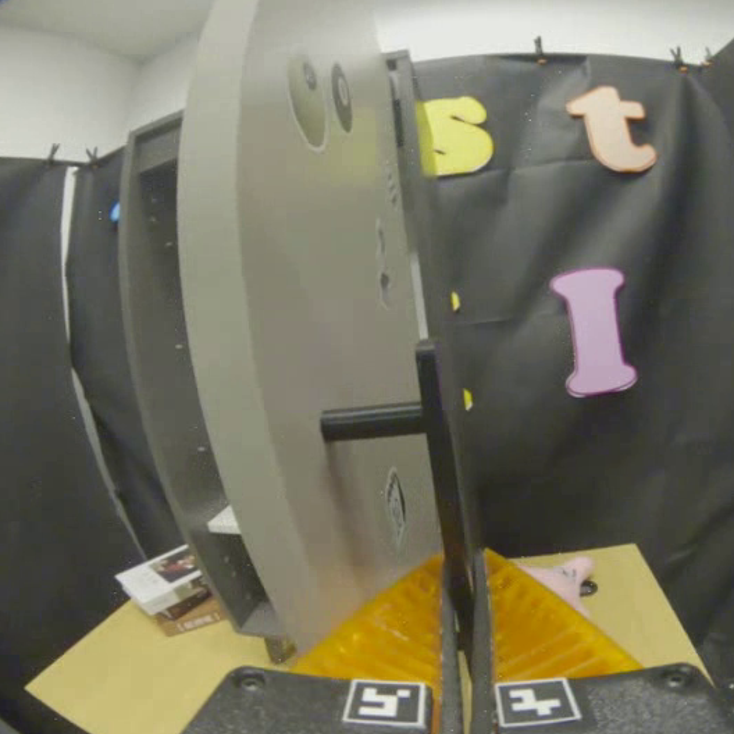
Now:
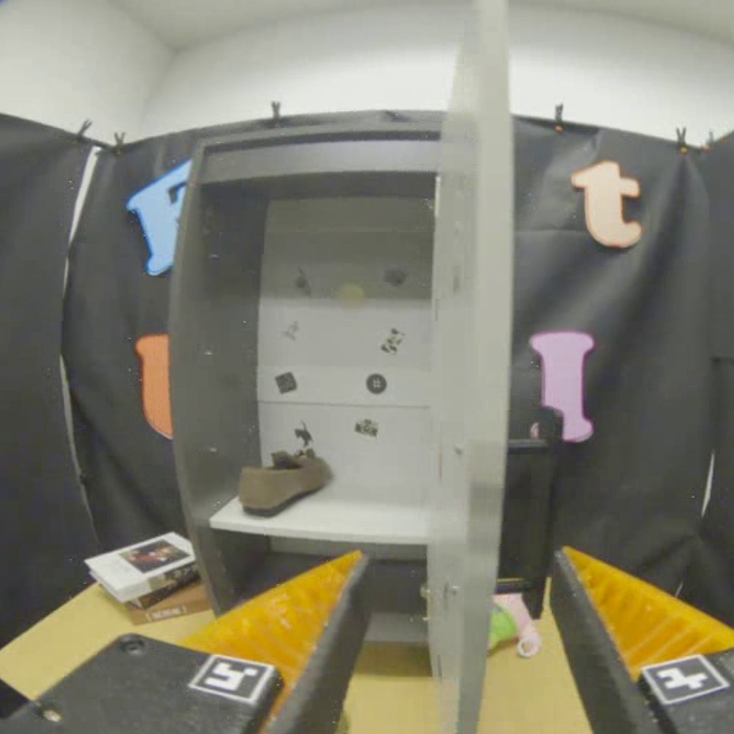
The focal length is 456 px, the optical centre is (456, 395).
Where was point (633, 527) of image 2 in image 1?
[698, 481]
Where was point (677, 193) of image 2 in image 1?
[687, 111]
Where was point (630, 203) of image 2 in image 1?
[637, 126]
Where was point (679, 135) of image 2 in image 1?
[674, 54]
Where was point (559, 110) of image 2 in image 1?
[538, 43]
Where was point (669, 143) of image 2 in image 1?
[666, 63]
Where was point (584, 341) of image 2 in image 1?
[612, 277]
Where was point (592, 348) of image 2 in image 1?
[623, 284]
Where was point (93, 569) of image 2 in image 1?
[124, 584]
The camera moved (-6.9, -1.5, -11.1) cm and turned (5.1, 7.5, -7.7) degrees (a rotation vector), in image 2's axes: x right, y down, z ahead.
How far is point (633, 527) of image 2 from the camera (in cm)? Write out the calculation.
In image 1: (698, 481)
Lens distortion: too large to triangulate
Depth by eye ~ 122.3 cm
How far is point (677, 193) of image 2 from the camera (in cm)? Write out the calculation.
In image 1: (687, 111)
Lens distortion: too large to triangulate
Depth by eye ~ 115.5 cm
